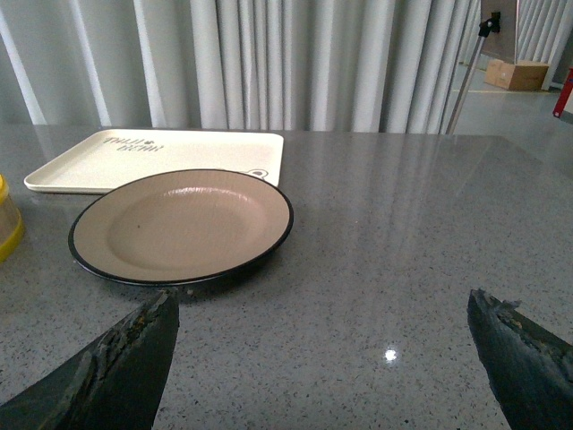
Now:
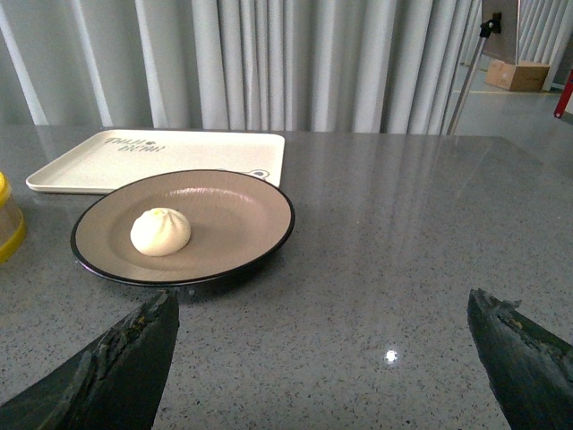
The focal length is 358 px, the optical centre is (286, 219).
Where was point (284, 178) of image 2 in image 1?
[283, 178]
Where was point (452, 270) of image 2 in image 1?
[451, 269]
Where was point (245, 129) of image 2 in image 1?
[244, 128]
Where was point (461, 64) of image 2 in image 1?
[460, 63]
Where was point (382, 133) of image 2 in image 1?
[381, 132]
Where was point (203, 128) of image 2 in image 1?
[202, 128]
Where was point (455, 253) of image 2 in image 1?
[454, 253]
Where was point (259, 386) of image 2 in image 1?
[257, 386]
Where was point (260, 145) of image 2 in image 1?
[259, 145]
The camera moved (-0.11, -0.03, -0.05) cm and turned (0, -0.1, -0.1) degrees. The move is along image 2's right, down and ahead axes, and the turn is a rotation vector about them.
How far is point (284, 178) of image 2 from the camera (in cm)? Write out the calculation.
In image 1: (283, 178)
Lens distortion: small
Corrected for the turn = (283, 178) rotated by (0, 0.1, 0.1) degrees = (284, 178)
Disparity in x = 284 - 284 = 0 px, too small to triangulate
Estimated depth ≈ 58.5 cm
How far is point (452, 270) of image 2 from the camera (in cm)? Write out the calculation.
In image 1: (451, 269)
Lens distortion: small
Corrected for the turn = (451, 269) rotated by (0, 0.1, 0.1) degrees = (452, 269)
Disparity in y = 269 - 270 = -1 px, too small to triangulate
Estimated depth ≈ 38.3 cm
